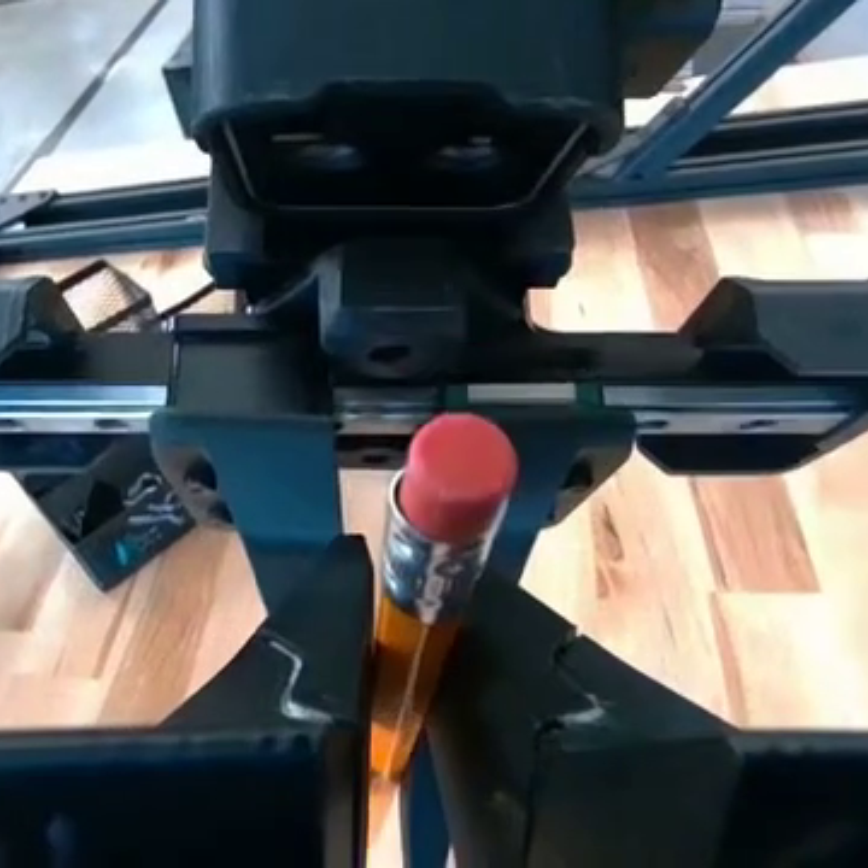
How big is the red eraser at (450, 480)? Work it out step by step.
Real span ≈ 1.1 cm
Edges: (418, 527), (492, 423)
Apparent span = √((492 − 418)² + (527 − 423)²) = 128 px
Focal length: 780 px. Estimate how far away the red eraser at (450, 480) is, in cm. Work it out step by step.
Depth = focal length × real span / apparent span = 780 × 1.1 / 128 = 6.7 cm
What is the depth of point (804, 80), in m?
0.575
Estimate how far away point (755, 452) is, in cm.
14.0
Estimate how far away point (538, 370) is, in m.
0.124
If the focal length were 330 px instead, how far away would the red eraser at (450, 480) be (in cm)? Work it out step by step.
Depth = focal length × real span / apparent span = 330 × 1.1 / 128 = 2.8 cm
